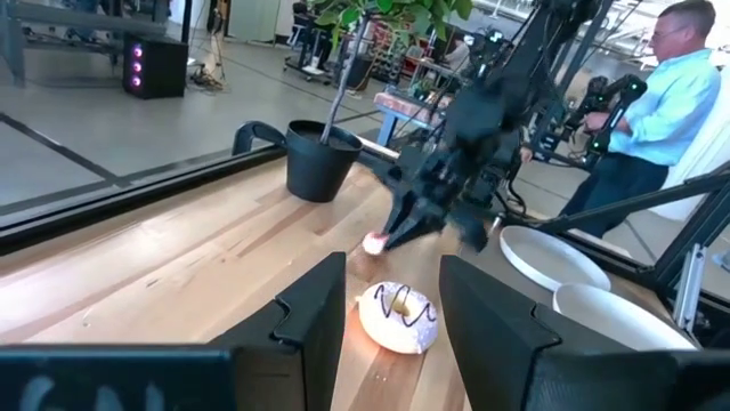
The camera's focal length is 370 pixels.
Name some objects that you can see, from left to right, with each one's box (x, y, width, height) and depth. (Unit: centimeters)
green potted plant: [286, 0, 186, 202], 54.9 cm
black plant pot: [286, 120, 77, 83], 56.6 cm
office chair: [286, 15, 22, 35], 470.5 cm
frosted donut: [358, 282, 80, 72], 37.2 cm
white plate: [500, 226, 111, 65], 66.4 cm
white plate: [553, 284, 144, 66], 54.1 cm

